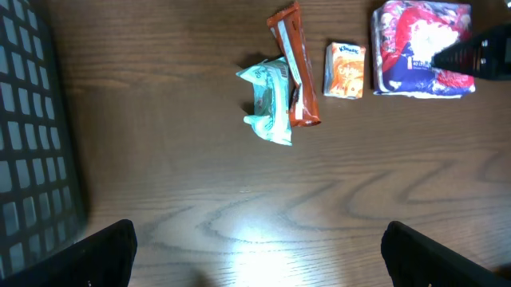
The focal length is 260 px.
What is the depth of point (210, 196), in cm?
37.5
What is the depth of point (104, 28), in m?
0.36
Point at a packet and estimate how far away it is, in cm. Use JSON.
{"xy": [267, 74], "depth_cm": 33.6}
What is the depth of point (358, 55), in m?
0.36
